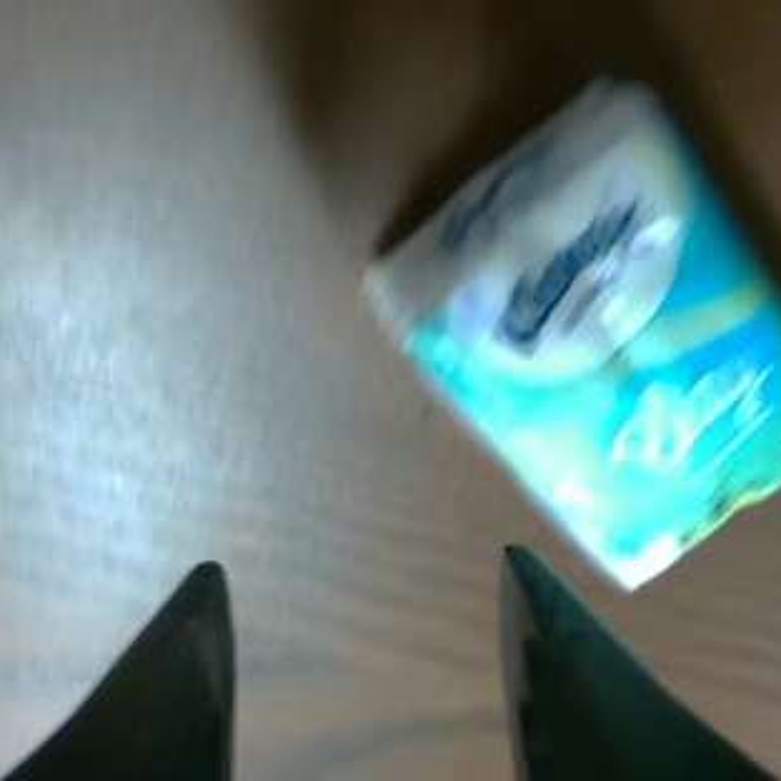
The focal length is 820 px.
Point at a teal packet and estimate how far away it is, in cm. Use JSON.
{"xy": [589, 319], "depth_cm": 12.2}
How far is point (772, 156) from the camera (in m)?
0.146
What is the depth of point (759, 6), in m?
0.135
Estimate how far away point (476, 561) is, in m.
0.179
